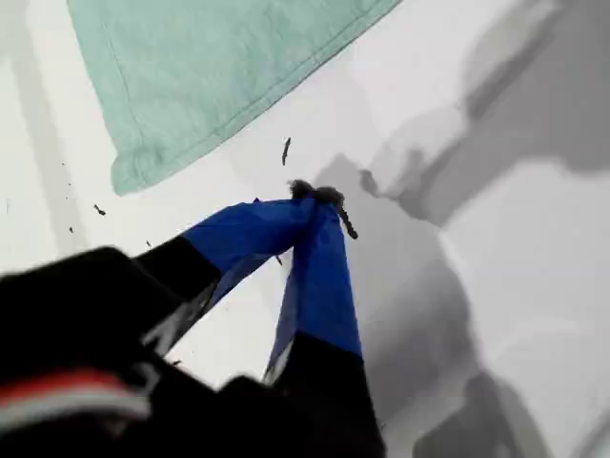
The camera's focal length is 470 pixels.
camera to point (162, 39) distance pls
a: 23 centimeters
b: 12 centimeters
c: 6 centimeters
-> a
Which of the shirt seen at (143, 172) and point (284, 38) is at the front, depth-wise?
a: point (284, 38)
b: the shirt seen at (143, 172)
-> a
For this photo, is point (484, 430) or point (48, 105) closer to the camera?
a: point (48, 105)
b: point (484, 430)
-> b
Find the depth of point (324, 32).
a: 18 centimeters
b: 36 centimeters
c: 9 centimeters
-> a
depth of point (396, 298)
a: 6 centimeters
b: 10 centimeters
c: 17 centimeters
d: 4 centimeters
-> c
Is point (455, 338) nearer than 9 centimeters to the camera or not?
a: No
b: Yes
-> a
